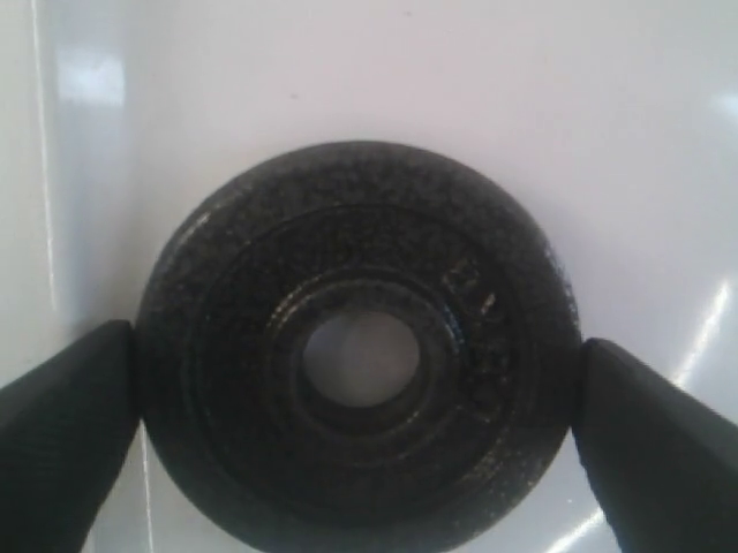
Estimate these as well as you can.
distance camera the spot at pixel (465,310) About 4.3 in
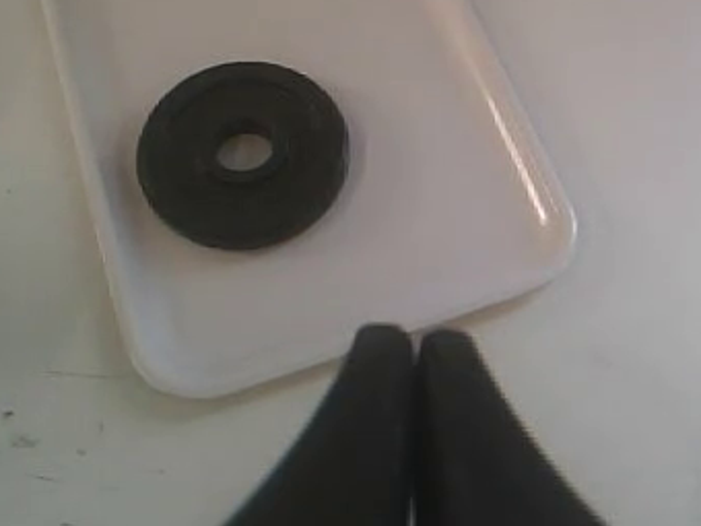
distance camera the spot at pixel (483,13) About 20.7 in
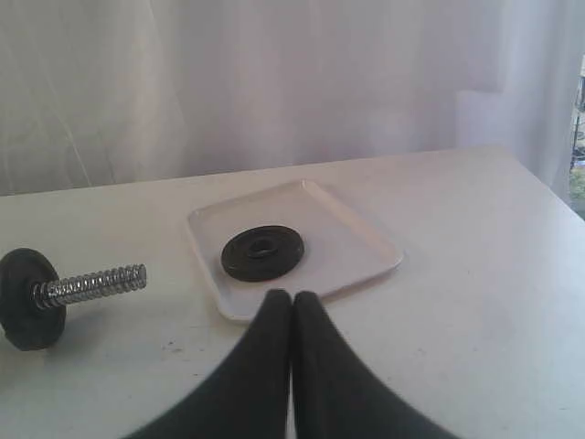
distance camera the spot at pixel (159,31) About 28.2 in
